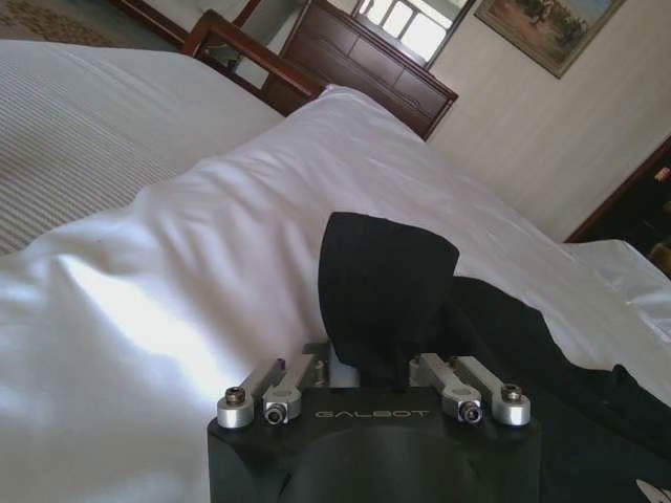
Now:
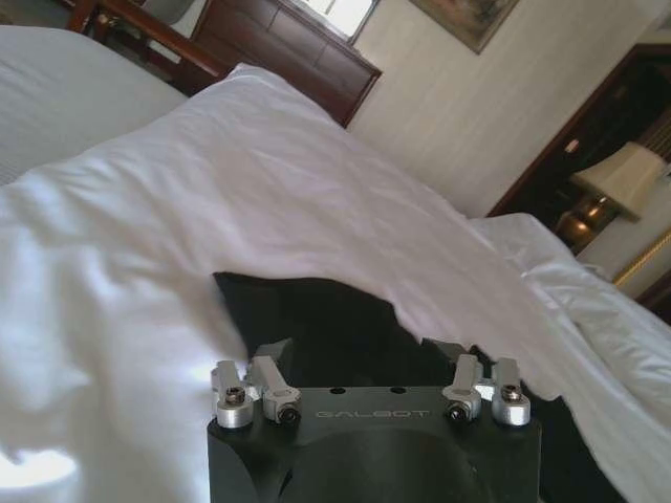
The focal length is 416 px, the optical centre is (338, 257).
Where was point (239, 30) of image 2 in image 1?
[320, 57]
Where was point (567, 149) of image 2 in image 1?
[657, 176]
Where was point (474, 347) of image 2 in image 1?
[617, 368]
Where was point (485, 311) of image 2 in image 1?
[610, 335]
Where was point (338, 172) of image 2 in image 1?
[444, 185]
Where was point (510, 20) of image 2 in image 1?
[595, 43]
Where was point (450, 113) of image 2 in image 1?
[526, 138]
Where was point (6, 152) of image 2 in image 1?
[151, 155]
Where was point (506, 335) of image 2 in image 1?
[637, 362]
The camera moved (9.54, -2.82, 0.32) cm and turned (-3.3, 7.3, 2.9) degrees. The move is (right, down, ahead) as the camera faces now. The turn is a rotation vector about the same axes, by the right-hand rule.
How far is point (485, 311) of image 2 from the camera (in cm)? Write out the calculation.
Match in image 1: (610, 335)
Lens distortion: small
Without the rotation = (610, 335) rotated by (3.3, -7.3, -2.9) degrees = (541, 294)
Disparity in x = 541 - 485 = 56 px
Pixels from centre = 541 - 338 = 203 px
Depth = (focal length · move right - pixels from centre · move ahead) / disparity = (416 · 9.54 - 203 · 0.32) / 56 = (3968.64 - 64.96) / 56 = 3903.68 / 56 = 69.7 cm
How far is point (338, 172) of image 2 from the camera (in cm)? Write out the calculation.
Match in image 1: (444, 185)
Lens distortion: small
Without the rotation = (444, 185) rotated by (3.3, -7.3, -2.9) degrees = (386, 158)
Disparity in x = 386 - 338 = 48 px
Pixels from centre = 386 - 338 = 48 px
Depth = (focal length · move right - pixels from centre · move ahead) / disparity = (416 · 9.54 - 48 · 0.32) / 48 = (3968.64 - 15.36) / 48 = 3953.28 / 48 = 82.4 cm
